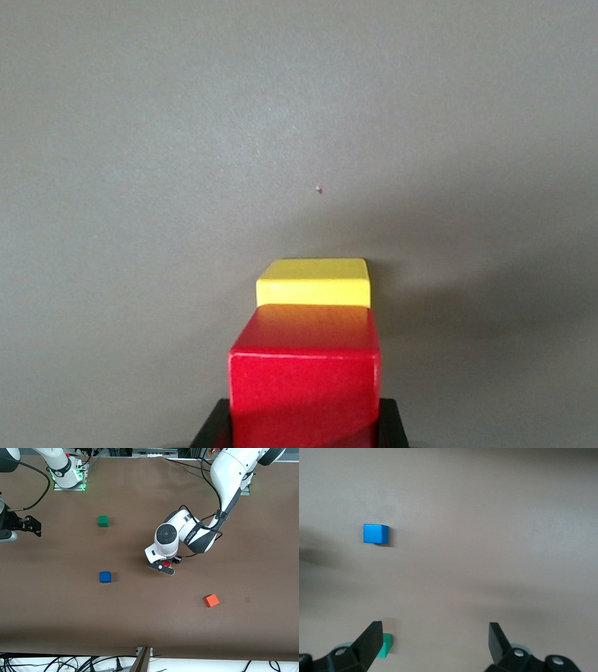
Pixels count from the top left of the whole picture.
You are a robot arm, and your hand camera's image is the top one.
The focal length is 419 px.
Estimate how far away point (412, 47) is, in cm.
20.5
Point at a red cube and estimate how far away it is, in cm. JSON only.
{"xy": [304, 404], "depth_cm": 14.0}
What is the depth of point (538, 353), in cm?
23.6
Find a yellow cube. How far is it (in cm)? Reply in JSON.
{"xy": [313, 282], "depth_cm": 18.7}
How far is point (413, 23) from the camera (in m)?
0.203
